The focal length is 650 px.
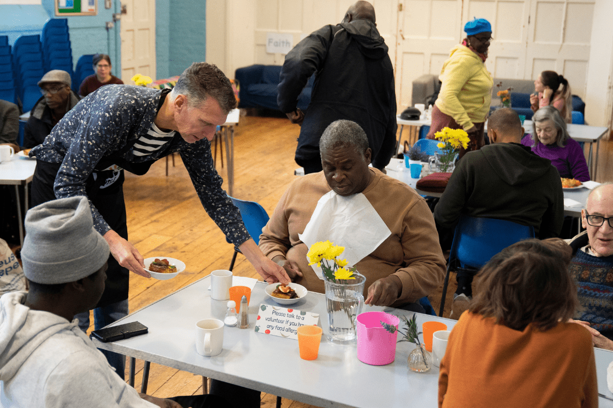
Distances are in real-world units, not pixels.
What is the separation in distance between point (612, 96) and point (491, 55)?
1881 mm

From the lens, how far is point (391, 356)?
1.84 m

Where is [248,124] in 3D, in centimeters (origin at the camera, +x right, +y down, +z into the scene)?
(-91, -124, 1026)

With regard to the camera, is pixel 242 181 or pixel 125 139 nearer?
pixel 125 139

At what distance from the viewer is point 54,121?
473 cm

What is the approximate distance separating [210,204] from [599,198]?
4.63 ft

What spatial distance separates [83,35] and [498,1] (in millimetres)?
6038

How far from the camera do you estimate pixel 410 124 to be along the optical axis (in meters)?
6.38

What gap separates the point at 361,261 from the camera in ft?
8.03

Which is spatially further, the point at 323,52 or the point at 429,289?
the point at 323,52

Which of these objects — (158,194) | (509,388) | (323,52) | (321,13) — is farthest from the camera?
(321,13)

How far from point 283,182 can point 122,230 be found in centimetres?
423

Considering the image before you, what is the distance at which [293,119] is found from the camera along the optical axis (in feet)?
13.3

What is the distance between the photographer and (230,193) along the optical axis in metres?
6.23

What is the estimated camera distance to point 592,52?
953cm

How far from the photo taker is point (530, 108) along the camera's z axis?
8854mm

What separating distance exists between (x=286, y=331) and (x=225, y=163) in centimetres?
586

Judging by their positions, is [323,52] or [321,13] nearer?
[323,52]

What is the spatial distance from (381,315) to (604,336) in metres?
0.80

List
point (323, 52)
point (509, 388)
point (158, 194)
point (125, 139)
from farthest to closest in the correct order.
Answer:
point (158, 194), point (323, 52), point (125, 139), point (509, 388)

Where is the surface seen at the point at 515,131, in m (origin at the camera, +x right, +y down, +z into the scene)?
(1.09, -0.38, 3.42)

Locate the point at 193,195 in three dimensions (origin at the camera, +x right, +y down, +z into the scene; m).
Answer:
(-1.10, -0.09, 6.38)

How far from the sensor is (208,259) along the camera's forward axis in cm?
471
